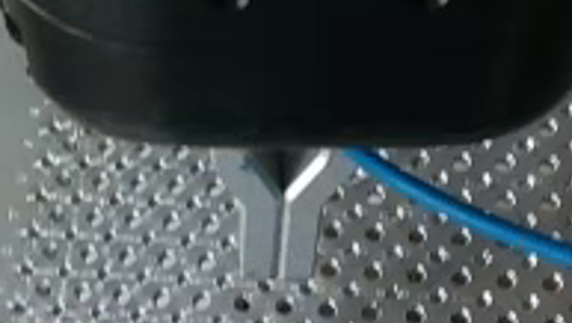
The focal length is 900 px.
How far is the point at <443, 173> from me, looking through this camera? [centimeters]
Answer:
~44.9 centimeters.
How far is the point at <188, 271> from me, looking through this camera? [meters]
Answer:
~0.436 meters.
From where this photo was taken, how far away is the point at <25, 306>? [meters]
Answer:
~0.436 meters.
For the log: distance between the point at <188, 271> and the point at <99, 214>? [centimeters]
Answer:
~5.4 centimeters.
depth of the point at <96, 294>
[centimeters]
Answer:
~43.5 centimeters.
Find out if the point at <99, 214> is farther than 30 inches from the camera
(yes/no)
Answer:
No.
